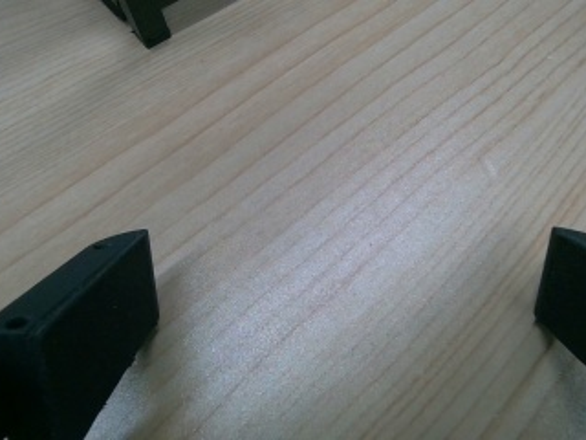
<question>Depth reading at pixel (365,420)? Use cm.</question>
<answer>8.8 cm</answer>
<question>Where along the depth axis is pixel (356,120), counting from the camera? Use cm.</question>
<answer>12.9 cm</answer>
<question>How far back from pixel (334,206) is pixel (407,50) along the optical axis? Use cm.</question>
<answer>2.9 cm</answer>
